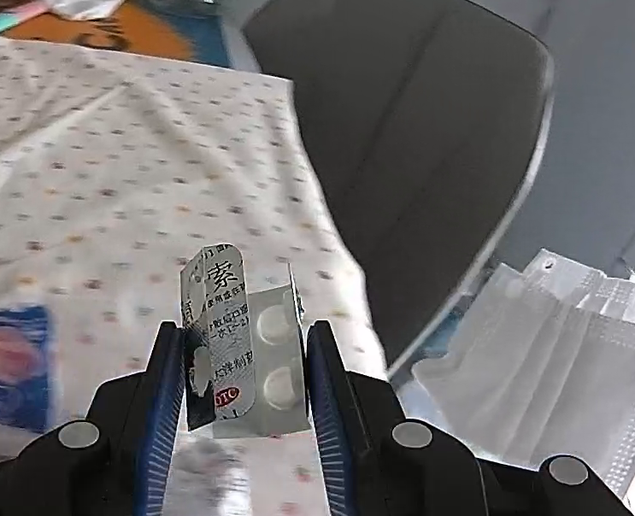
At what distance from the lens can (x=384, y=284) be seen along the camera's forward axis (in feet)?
2.447

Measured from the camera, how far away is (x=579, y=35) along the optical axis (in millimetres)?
967

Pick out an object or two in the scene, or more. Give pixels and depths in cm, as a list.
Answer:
- pill box (238, 343): 11.3 cm

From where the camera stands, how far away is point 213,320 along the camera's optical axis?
121 mm

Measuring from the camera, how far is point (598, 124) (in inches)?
37.40

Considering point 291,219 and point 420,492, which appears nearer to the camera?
point 420,492

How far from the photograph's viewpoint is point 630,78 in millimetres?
861

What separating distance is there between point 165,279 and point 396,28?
58.6 centimetres

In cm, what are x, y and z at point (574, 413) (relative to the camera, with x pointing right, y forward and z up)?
(9.5, 17.1, -5.8)

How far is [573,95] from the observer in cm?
100.5

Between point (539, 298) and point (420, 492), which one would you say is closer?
point (420, 492)

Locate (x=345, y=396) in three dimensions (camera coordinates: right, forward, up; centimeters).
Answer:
(0.6, 9.4, -2.5)

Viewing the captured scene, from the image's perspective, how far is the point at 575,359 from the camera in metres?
0.180

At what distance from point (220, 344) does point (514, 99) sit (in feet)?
2.004

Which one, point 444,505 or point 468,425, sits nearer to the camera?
point 444,505

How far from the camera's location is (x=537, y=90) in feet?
1.976

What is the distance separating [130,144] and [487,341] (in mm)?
304

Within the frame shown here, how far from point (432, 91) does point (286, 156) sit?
34.3 centimetres
